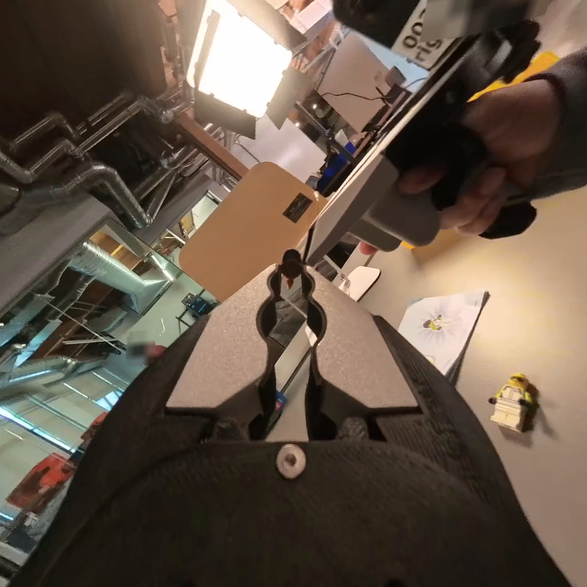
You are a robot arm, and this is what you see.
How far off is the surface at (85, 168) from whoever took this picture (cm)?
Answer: ~232.0 cm
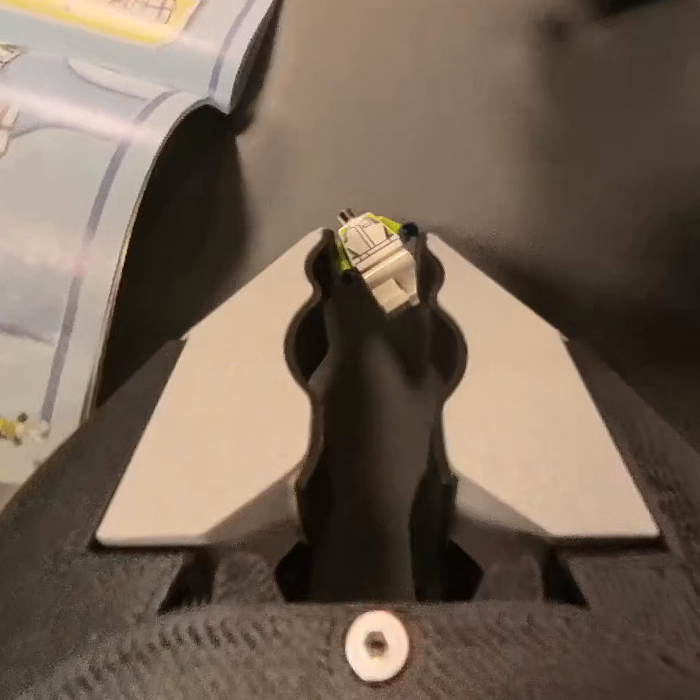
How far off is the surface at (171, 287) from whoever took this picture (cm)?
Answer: ~15.0 cm
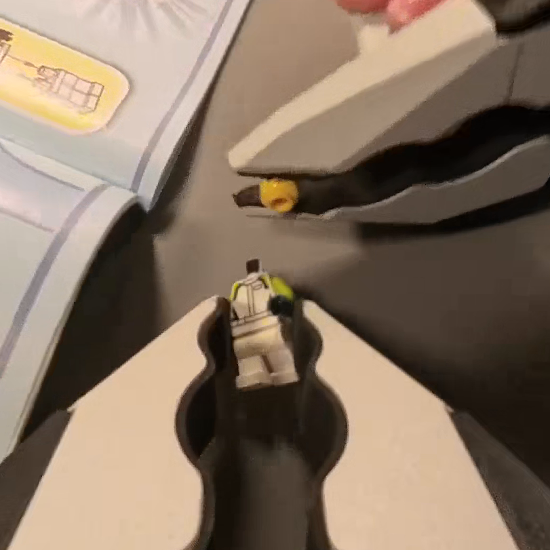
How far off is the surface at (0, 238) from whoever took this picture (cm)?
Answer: ~11.5 cm
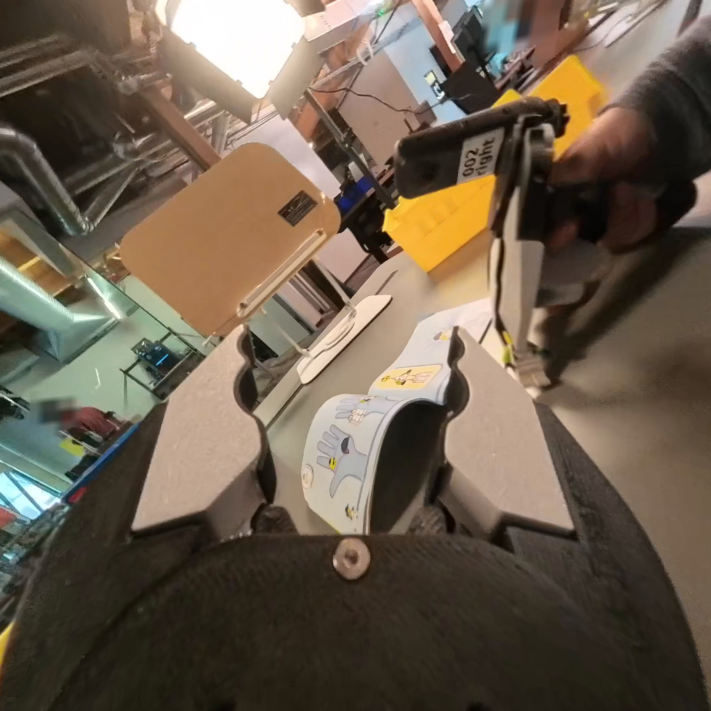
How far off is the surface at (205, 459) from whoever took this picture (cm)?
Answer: ~7.1 cm
